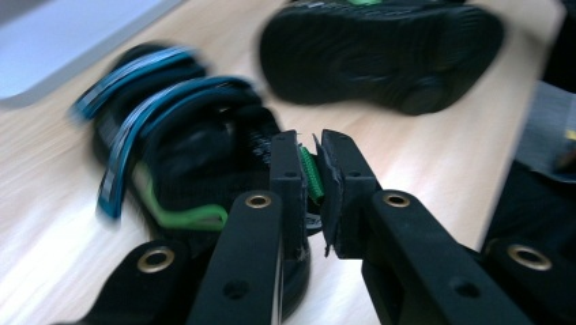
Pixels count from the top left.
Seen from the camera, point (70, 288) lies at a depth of 6 inches.
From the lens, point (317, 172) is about 5 inches away.
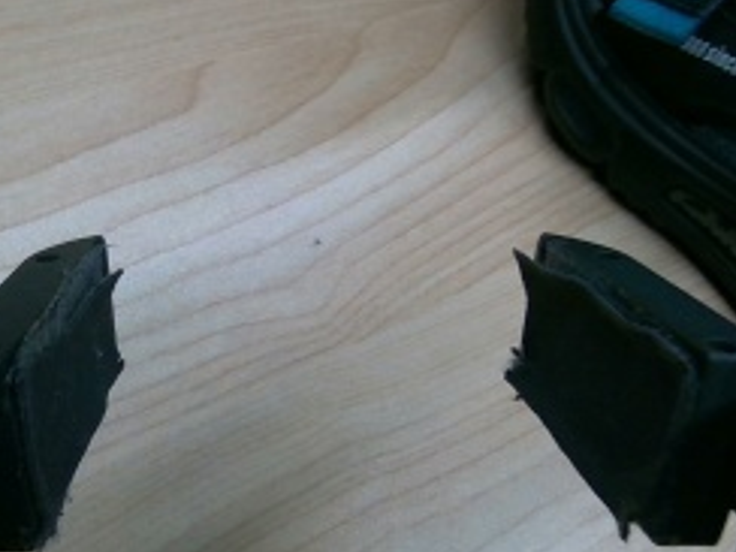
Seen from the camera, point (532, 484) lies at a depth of 6 inches.
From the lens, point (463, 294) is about 6 inches away.
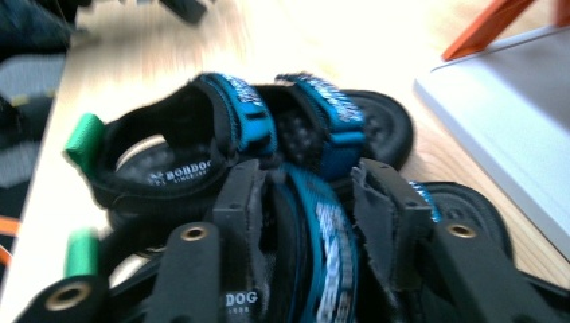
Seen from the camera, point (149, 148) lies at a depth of 7 inches.
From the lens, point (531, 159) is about 7 inches away.
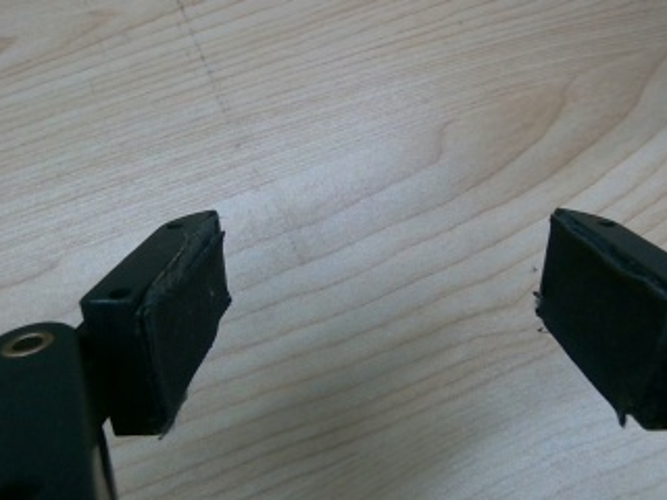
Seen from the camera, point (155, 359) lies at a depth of 3 inches.
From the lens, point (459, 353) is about 5 inches away.
